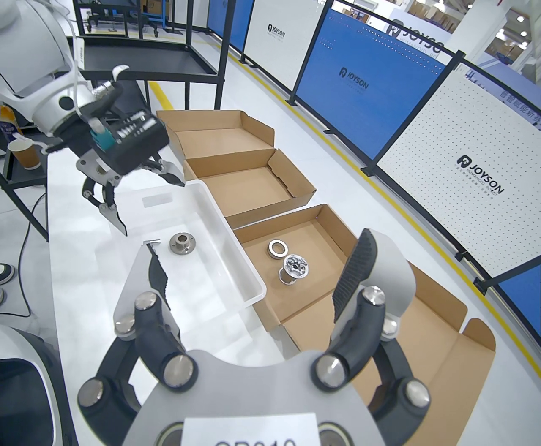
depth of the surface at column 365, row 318 I'd estimate 72 mm.
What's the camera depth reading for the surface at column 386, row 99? Its depth is about 1594 mm.
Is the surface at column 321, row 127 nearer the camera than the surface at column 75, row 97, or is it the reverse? That would be the surface at column 75, row 97.
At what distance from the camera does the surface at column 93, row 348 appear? Estimated at 300 mm.
